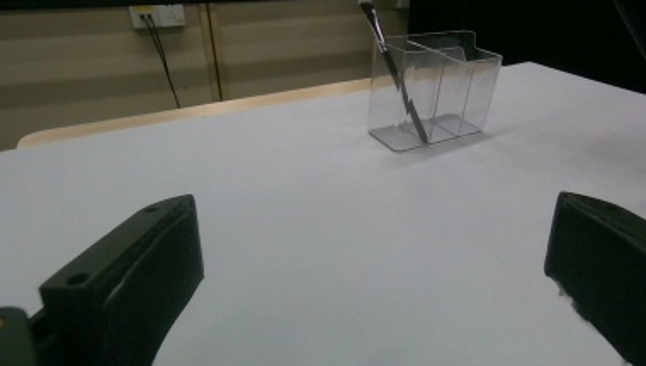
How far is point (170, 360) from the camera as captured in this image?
0.186 meters

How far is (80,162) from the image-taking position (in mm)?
349

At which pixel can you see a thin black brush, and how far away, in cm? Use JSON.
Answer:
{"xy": [393, 63], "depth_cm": 33.7}

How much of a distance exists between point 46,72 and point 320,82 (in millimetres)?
1035

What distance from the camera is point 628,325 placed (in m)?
0.068

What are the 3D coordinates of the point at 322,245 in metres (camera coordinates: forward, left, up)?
(0.257, 0.000, -0.044)

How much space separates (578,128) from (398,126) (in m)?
0.246

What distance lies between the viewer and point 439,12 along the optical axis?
1.413m

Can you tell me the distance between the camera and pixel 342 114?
0.452m

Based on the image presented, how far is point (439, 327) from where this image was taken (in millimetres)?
202

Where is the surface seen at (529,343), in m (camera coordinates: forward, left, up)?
(0.193, -0.111, -0.086)

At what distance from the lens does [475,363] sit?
0.603 feet

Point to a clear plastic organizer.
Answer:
(434, 89)

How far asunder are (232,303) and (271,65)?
1492mm

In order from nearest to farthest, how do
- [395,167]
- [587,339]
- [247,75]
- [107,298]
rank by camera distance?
1. [107,298]
2. [587,339]
3. [395,167]
4. [247,75]

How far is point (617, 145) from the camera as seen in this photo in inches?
15.50

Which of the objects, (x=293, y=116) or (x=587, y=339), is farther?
(x=293, y=116)

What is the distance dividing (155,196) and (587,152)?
0.426 metres

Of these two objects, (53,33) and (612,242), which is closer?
(612,242)

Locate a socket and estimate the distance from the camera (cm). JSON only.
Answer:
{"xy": [155, 14], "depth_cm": 125.8}
